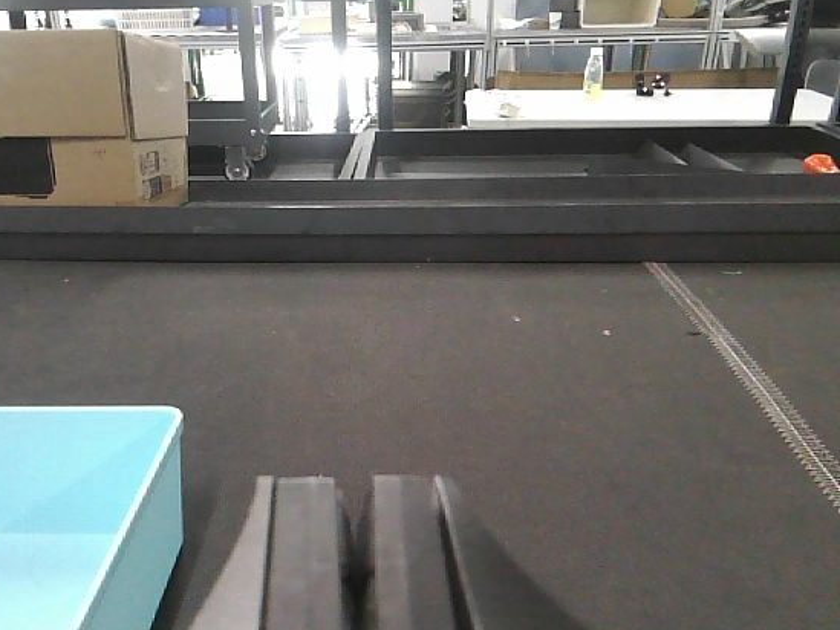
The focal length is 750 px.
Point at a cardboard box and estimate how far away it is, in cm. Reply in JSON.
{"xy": [29, 118], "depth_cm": 96.8}
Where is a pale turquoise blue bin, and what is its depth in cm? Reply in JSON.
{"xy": [22, 528], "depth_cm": 53.3}
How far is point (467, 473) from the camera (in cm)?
58.1
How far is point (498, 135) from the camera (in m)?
1.837
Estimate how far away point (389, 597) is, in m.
0.086
